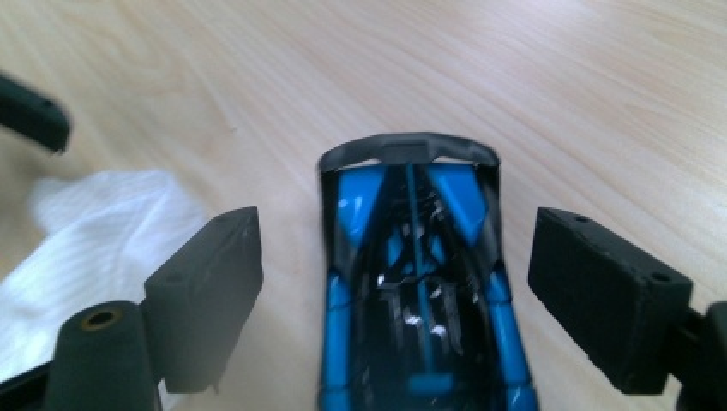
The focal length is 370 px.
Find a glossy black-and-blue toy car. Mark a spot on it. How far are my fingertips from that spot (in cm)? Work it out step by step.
Where the fingertips would meet: pixel (392, 226), depth ~ 11.2 cm
Glossy black-and-blue toy car: pixel (422, 346), depth ~ 10.9 cm
Ahead = object depth - fingertip depth = 10.9 - 11.2 = -0.3 cm
Right of the fingertips ~ 0.9 cm
Down from the fingertips ~ 3.5 cm
Distance = sqrt(ahead**2 + right**2 + down**2) = sqrt((-0.3)**2 + 0.9**2 + 3.5**2) = 3.6 cm
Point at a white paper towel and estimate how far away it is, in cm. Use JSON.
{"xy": [119, 218], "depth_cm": 14.2}
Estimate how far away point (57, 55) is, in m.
0.232
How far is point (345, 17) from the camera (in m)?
0.240
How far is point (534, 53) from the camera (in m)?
0.216
